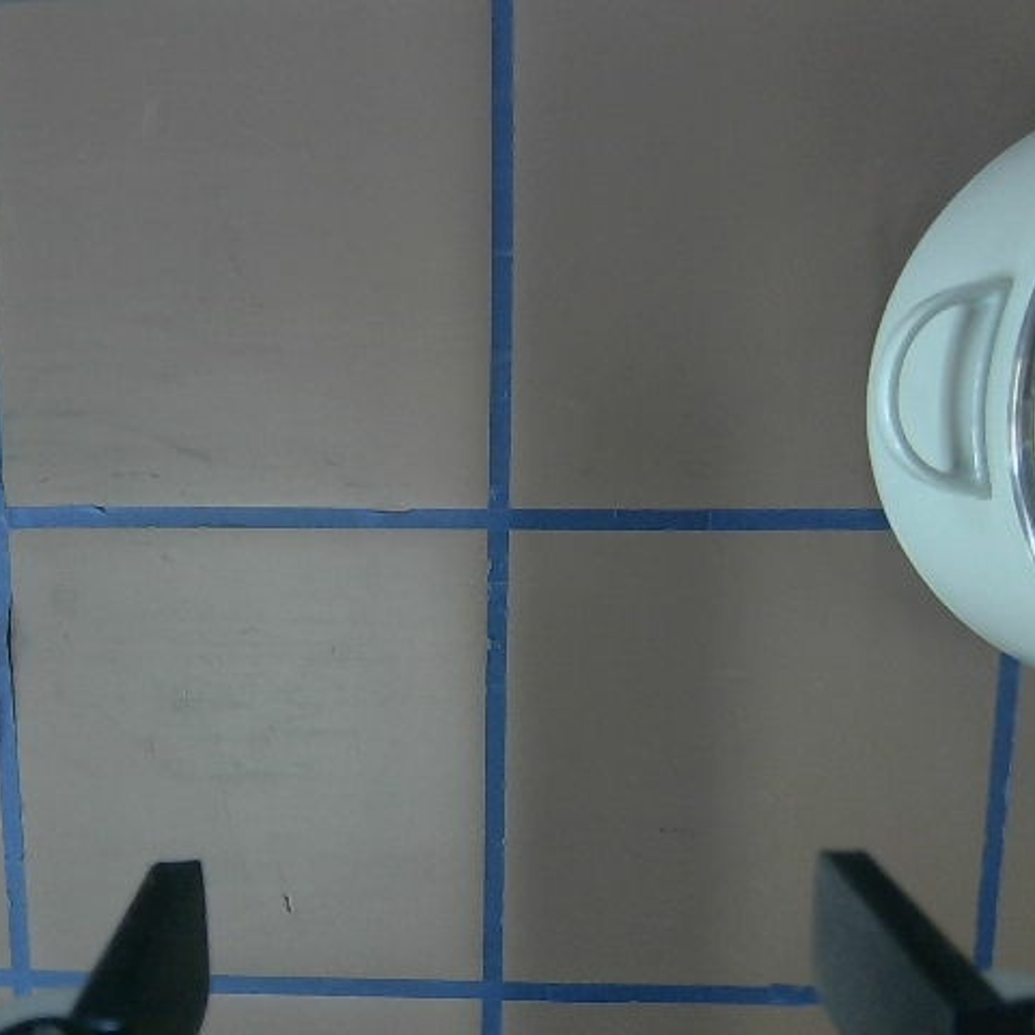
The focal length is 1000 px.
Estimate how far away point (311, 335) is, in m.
0.458
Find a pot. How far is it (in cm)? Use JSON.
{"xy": [990, 354], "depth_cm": 32.8}
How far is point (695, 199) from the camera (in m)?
0.444
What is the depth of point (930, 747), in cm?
47.1
